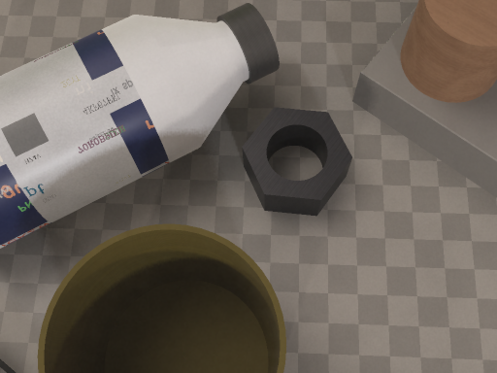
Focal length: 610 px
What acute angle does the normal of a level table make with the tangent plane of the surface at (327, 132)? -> 89 deg
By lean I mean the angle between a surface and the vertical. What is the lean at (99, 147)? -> 39 deg
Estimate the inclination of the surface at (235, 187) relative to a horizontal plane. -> 0 deg
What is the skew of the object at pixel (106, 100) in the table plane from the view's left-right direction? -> 29 deg
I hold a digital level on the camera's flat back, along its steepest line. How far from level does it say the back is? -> 21 deg
